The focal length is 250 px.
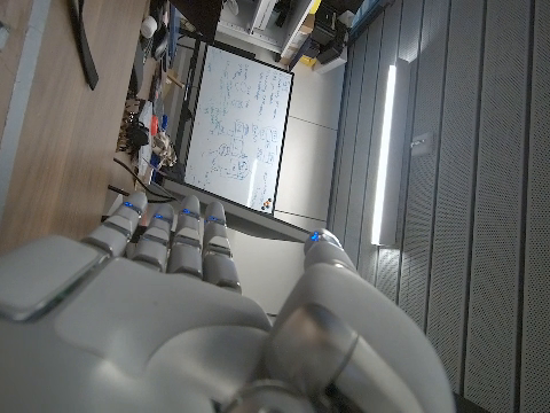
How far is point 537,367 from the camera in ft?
3.681

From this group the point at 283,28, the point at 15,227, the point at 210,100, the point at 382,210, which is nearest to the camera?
the point at 15,227

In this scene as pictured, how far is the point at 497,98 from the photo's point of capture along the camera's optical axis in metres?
1.447

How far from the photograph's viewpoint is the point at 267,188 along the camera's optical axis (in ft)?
6.912

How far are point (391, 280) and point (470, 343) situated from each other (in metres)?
0.503

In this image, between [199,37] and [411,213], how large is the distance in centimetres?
195.6

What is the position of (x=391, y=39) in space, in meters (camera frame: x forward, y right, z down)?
(2.243, 0.911, -1.241)

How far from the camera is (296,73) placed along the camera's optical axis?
8.402 ft

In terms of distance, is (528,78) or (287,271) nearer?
(528,78)

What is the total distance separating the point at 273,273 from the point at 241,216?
1847 mm

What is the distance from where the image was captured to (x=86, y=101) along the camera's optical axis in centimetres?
27.9

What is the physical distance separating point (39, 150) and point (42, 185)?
3.2 cm

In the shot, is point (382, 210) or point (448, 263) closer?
point (448, 263)

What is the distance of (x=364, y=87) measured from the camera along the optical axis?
242.9cm

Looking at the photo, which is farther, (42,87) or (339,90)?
(339,90)

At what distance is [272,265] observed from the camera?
2.325 metres

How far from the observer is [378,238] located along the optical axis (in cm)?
177.8

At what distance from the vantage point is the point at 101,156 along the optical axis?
0.356 meters

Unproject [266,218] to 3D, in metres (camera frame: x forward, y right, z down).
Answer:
(0.576, -0.023, 0.026)

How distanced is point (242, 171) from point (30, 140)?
1868 millimetres

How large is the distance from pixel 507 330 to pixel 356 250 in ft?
3.144

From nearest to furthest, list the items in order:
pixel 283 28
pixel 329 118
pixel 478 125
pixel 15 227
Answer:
pixel 15 227 < pixel 478 125 < pixel 283 28 < pixel 329 118

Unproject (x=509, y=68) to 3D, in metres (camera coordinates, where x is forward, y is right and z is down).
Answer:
(1.429, 1.112, -0.615)
